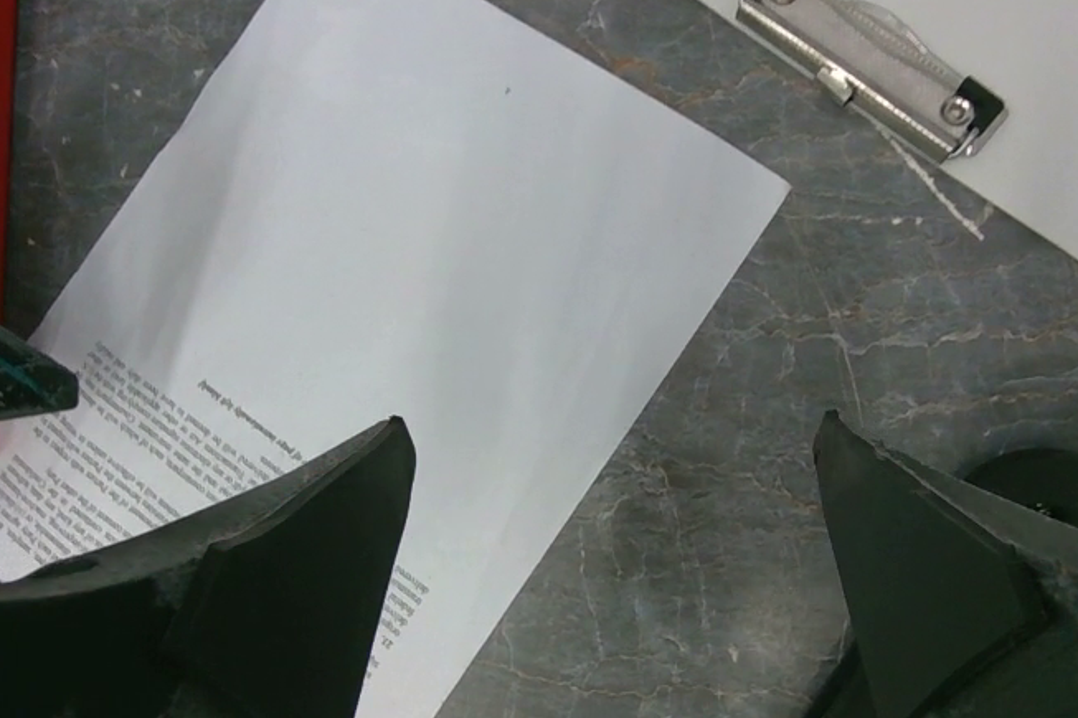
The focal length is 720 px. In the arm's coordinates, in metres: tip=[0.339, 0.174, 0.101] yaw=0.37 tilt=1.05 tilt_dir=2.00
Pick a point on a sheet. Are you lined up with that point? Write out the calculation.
Sheet: at (431, 235)
Where the gripper would land, going straight down: (646, 448)
Offset right in the picture ≈ -0.075 m
Offset up in the picture ≈ 0.076 m
Picture right, in the arm's axes = (cos(yaw), sin(yaw)) = (cos(0.37), sin(0.37)) = (0.932, 0.362)
Picture up, in the arm's axes = (-sin(yaw), cos(yaw)) = (-0.362, 0.932)
Move = offset right × picture right + offset up × picture up = -0.075 × (0.932, 0.362) + 0.076 × (-0.362, 0.932) = (-0.097, 0.044) m
New position = tip + move = (0.339, 0.174) + (-0.097, 0.044) = (0.242, 0.218) m
Distance to move = √((-0.097)² + 0.044²) = 0.107 m
Lined up (within 0.02 m)? 0.107 ≥ 0.02, so no
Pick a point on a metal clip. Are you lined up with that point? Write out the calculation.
Metal clip: at (844, 38)
Where the gripper would land, going straight down: (646, 448)
Offset right in the picture ≈ 0.071 m
Offset up in the picture ≈ 0.140 m
Picture right, in the arm's axes = (cos(yaw), sin(yaw)) = (cos(0.37), sin(0.37)) = (0.932, 0.362)
Picture up, in the arm's axes = (-sin(yaw), cos(yaw)) = (-0.362, 0.932)
Move = offset right × picture right + offset up × picture up = 0.071 × (0.932, 0.362) + 0.140 × (-0.362, 0.932) = (0.015, 0.156) m
New position = tip + move = (0.339, 0.174) + (0.015, 0.156) = (0.354, 0.330) m
Distance to move = √(0.015² + 0.156²) = 0.157 m
Lined up (within 0.02 m)? 0.157 ≥ 0.02, so no
